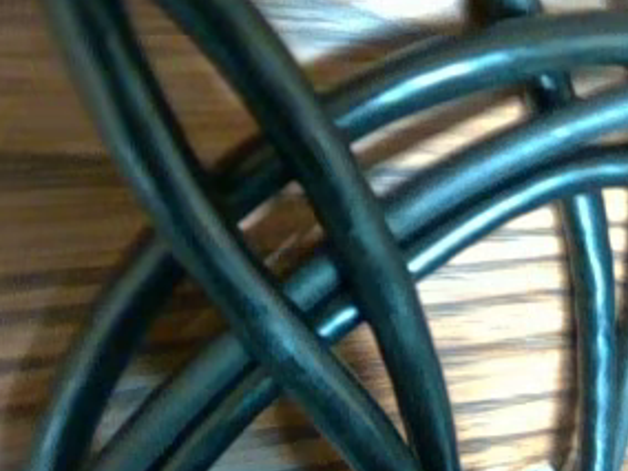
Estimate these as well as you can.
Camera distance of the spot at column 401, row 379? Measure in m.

0.07 m

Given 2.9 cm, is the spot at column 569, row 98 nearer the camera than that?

no

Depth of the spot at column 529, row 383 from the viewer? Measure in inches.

3 in

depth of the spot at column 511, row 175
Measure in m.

0.07 m

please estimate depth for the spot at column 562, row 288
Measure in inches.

3 in

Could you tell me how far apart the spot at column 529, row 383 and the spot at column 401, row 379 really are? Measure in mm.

24 mm

